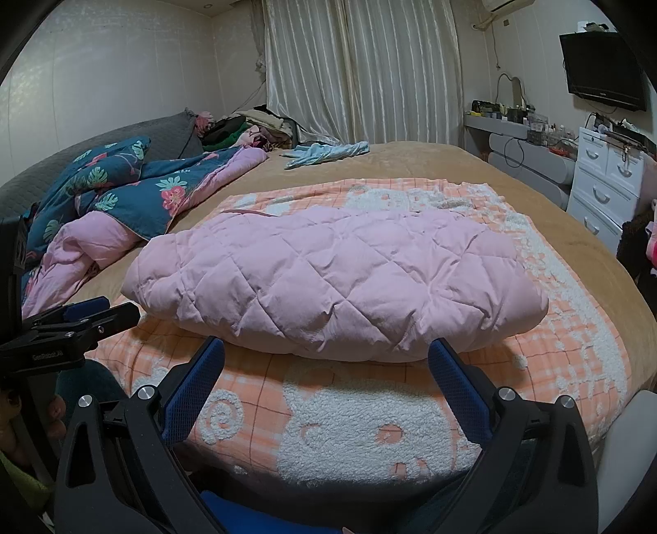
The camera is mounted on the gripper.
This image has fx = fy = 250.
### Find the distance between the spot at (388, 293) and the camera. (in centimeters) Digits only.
24.3

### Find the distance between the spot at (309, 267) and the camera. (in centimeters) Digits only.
28.5

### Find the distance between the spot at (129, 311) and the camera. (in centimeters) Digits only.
14.7

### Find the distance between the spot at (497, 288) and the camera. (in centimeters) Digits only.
20.4

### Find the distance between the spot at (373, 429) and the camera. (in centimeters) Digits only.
22.5

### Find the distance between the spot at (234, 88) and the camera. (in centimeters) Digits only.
241.2

